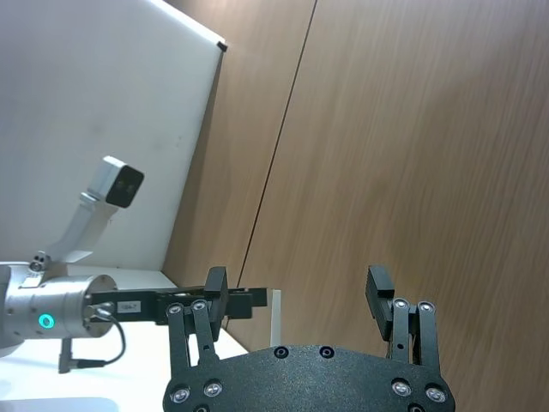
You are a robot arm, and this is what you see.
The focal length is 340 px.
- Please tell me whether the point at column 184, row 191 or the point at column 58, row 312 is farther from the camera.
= point at column 184, row 191
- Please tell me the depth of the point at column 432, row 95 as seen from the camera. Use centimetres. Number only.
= 47.8
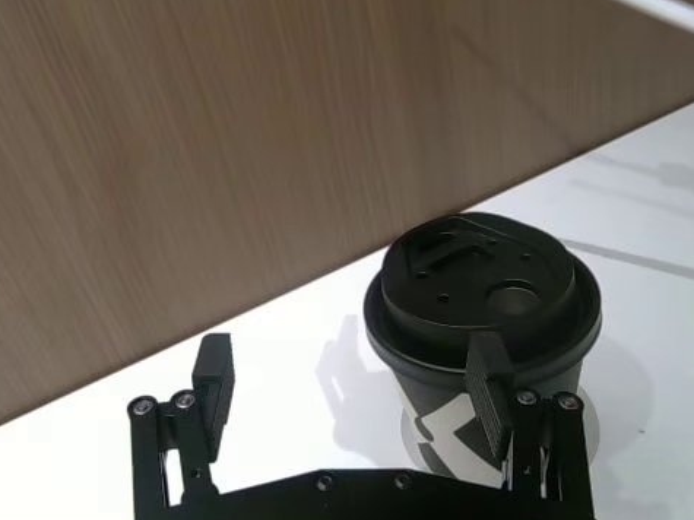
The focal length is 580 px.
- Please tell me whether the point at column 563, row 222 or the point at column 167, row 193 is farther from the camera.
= point at column 563, row 222
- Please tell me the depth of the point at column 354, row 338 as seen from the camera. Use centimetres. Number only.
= 40.1
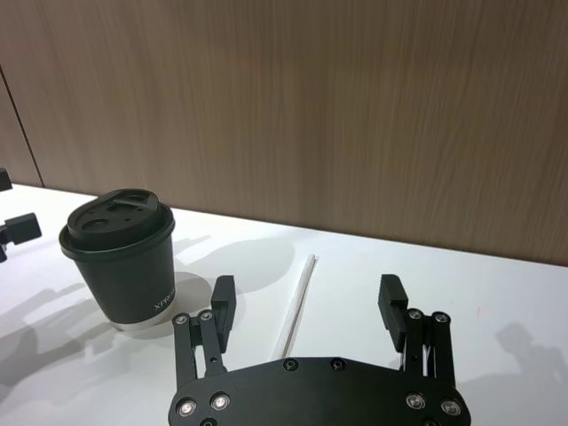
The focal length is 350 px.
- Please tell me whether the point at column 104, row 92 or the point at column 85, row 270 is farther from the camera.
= point at column 104, row 92
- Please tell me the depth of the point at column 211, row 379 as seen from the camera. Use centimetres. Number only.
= 11.2
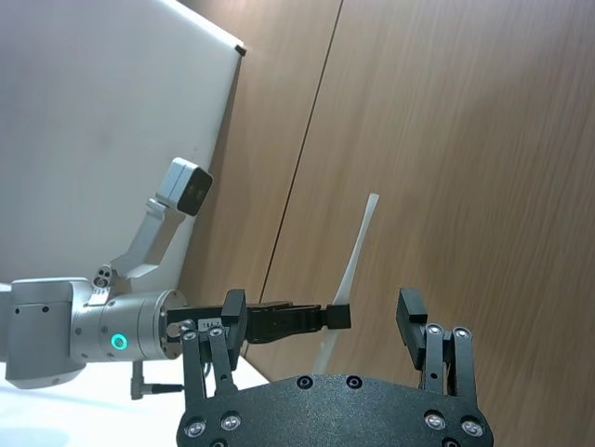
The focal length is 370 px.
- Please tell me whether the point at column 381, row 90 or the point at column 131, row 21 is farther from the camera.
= point at column 131, row 21
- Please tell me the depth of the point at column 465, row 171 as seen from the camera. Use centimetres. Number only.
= 46.9
